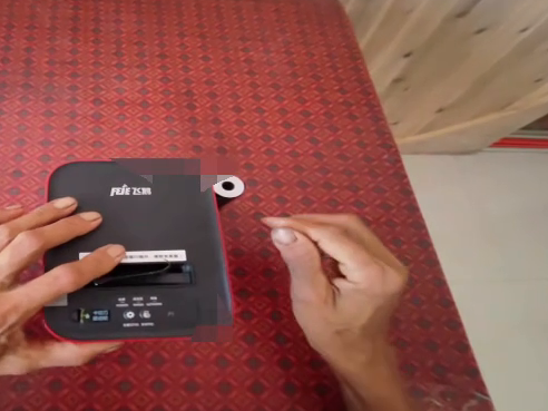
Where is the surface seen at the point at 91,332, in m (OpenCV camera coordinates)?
(-0.102, 0.102, 0.194)

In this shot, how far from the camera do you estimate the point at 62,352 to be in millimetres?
193

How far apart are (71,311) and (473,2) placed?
3.373 feet

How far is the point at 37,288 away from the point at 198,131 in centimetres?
29.5

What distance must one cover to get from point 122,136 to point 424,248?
34.5 cm

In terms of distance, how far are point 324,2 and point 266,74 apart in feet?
0.662

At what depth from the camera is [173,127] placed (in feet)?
1.281

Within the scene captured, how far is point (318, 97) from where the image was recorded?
0.494 metres

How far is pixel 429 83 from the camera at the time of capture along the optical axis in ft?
3.745

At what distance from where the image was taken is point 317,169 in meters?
0.450

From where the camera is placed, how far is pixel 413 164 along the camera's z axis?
171.5 cm

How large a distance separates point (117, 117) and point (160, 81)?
3.41 inches

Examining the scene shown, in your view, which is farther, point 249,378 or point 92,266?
point 249,378

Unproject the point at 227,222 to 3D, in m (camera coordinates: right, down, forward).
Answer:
(-0.044, 0.022, 0.378)

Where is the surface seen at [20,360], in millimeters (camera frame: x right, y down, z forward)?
(-142, 125, 177)

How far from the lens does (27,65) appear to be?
1.121ft

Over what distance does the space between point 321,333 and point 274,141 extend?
0.864 ft

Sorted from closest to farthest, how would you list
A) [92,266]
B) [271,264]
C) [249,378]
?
[92,266]
[271,264]
[249,378]

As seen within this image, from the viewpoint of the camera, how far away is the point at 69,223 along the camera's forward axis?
19.2 cm

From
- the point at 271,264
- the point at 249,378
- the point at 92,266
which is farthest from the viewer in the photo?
the point at 249,378

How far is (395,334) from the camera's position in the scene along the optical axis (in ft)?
1.339
